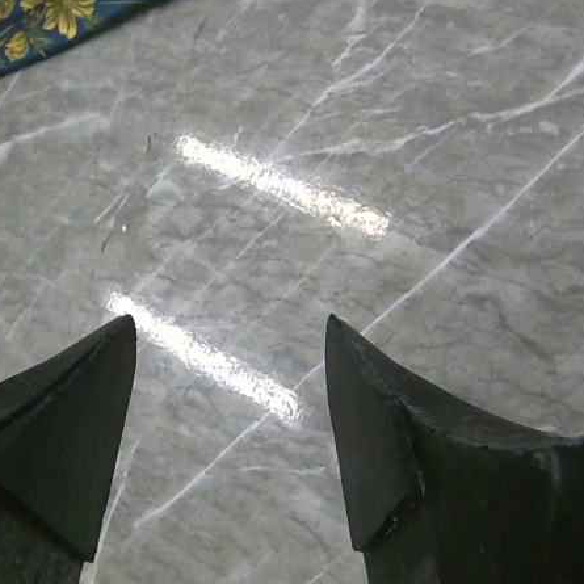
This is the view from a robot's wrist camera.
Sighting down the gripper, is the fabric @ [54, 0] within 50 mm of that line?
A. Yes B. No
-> B
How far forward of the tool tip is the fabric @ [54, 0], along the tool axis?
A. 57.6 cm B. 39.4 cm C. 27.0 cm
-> C
